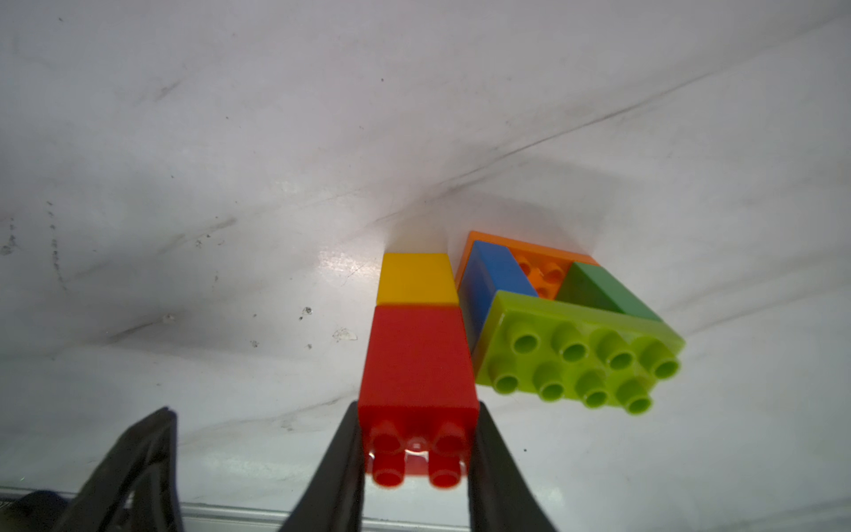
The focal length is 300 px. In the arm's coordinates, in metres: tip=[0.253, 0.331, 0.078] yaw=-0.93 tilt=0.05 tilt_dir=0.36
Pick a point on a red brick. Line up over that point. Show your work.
Red brick: at (419, 358)
Where the gripper would land: (417, 424)
Offset right in the image ≈ 0.000 m
Offset up in the image ≈ 0.025 m
Image right, in the arm's axes = (cos(yaw), sin(yaw)) = (cos(-0.93), sin(-0.93)) = (0.598, -0.802)
Image up, in the arm's axes = (-sin(yaw), cos(yaw)) = (0.802, 0.598)
Move = offset right × image right + offset up × image up = 0.000 × (0.598, -0.802) + 0.025 × (0.802, 0.598) = (0.020, 0.015) m
New position = tip + move = (0.253, 0.331) + (0.020, 0.015) = (0.273, 0.346) m
Distance to move = √(0.020² + 0.015²) = 0.025 m
Lined up before moving (within 0.02 m)? 0.025 ≥ 0.02, so no
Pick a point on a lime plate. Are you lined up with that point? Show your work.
Lime plate: at (580, 355)
Where the gripper would land: (417, 424)
Offset right in the image ≈ 0.051 m
Offset up in the image ≈ 0.020 m
Image right, in the arm's axes = (cos(yaw), sin(yaw)) = (cos(-0.93), sin(-0.93)) = (0.598, -0.802)
Image up, in the arm's axes = (-sin(yaw), cos(yaw)) = (0.802, 0.598)
Move = offset right × image right + offset up × image up = 0.051 × (0.598, -0.802) + 0.020 × (0.802, 0.598) = (0.047, -0.029) m
New position = tip + move = (0.253, 0.331) + (0.047, -0.029) = (0.300, 0.302) m
Distance to move = √(0.047² + (-0.029)²) = 0.055 m
Lined up (within 0.02 m)? 0.055 ≥ 0.02, so no
